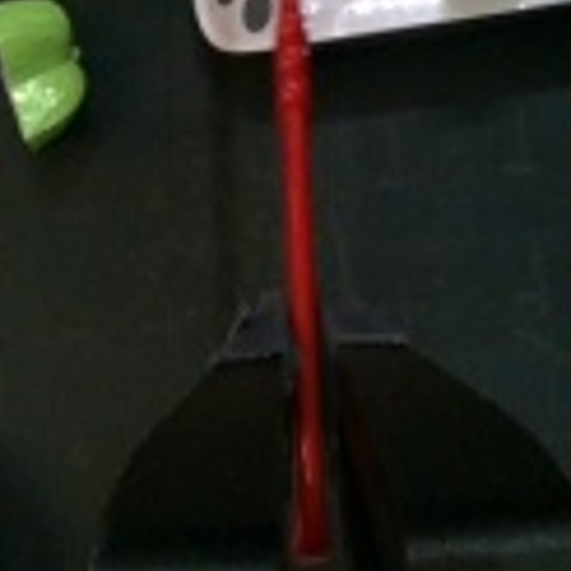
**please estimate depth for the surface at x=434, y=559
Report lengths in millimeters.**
74 mm

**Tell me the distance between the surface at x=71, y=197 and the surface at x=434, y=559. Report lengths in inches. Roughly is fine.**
10 in

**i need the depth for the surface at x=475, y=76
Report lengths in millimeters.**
282 mm

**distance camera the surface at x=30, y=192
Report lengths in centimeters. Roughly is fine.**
30 cm

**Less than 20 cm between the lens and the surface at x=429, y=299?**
no

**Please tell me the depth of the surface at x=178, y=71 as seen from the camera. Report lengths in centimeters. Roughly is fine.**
30 cm

